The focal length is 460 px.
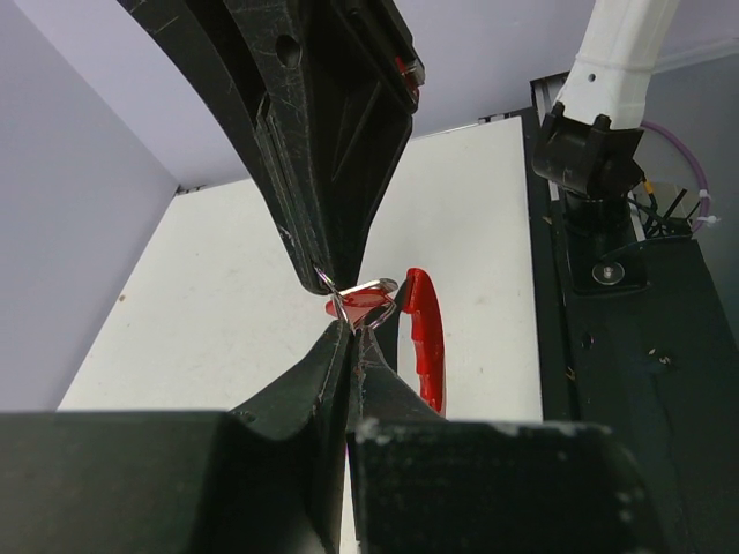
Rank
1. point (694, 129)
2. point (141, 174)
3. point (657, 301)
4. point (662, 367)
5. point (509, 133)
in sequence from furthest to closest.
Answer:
point (141, 174), point (509, 133), point (694, 129), point (657, 301), point (662, 367)

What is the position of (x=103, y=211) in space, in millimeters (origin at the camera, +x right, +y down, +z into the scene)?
(-473, -126, 807)

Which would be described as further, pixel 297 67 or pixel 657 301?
pixel 657 301

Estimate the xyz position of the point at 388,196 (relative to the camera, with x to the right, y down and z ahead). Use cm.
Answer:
(3.2, -12.9, 68.7)

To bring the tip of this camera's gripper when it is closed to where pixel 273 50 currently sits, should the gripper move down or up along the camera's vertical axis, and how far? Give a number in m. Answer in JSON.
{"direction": "up", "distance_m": 0.086}

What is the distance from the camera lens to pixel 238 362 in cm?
60.3

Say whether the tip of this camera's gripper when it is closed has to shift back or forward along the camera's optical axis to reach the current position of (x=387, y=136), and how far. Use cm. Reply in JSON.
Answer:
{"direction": "forward", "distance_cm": 3.6}

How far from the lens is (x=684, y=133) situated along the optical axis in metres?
0.547

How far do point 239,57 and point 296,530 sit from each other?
0.143 m

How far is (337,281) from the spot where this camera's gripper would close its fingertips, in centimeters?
2.9

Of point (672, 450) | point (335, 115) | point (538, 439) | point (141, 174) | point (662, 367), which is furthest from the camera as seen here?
point (141, 174)

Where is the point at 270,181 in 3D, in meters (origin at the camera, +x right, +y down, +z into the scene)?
(-0.035, -0.037, 0.167)

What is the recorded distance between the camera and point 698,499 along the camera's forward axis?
1.120ft

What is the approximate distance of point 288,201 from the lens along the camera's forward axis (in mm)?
164

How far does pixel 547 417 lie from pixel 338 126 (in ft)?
1.188

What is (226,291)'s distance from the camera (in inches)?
27.60

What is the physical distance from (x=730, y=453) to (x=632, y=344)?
0.111 metres

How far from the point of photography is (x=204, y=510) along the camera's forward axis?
0.031 meters

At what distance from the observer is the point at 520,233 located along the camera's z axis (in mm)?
556

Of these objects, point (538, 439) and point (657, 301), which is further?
point (657, 301)

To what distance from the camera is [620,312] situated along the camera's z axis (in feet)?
1.476

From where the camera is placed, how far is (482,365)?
1.552 feet

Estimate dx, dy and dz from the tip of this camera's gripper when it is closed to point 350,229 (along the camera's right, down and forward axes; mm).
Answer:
(-1, -37, 25)

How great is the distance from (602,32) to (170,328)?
2.159 ft

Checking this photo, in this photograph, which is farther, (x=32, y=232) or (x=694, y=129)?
(x=32, y=232)

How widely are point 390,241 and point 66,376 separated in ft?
1.822

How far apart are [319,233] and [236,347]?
497mm
